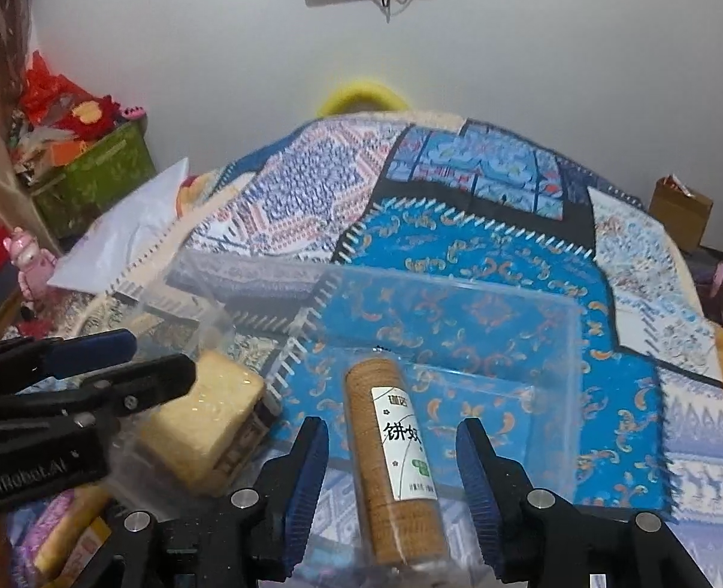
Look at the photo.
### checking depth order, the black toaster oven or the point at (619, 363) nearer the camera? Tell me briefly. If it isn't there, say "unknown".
unknown

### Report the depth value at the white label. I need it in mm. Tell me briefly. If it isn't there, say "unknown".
Close to 146 mm.

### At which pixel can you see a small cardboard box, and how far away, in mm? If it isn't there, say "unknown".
(682, 206), 770 mm

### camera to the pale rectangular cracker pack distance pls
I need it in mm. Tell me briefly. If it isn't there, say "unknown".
About 181 mm.

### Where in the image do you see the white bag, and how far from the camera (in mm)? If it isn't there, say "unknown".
(131, 224), 734 mm

